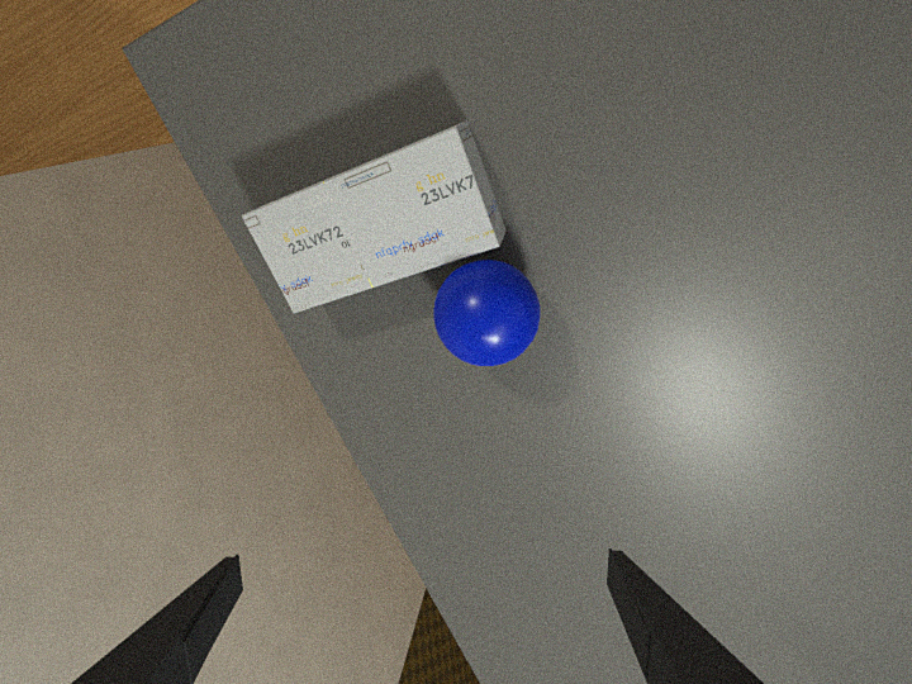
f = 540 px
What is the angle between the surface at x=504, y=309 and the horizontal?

38°.

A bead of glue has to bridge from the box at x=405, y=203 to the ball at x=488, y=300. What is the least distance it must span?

0.6 cm.

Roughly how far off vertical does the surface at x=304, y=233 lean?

90°.

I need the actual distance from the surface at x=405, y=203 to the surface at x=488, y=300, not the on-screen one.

7.7 cm.

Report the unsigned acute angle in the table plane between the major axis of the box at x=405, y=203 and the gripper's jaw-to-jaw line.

21°.

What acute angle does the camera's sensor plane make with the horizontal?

29°.

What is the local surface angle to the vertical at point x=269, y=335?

0°.

